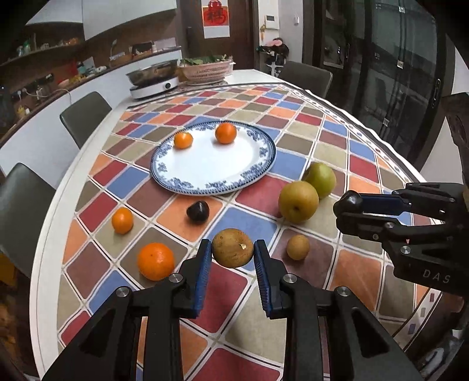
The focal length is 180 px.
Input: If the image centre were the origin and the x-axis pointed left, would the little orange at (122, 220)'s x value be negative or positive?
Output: positive
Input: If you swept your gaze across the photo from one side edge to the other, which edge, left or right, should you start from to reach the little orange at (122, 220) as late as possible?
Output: right
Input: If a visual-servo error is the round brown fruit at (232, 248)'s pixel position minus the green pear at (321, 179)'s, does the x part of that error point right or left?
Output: left
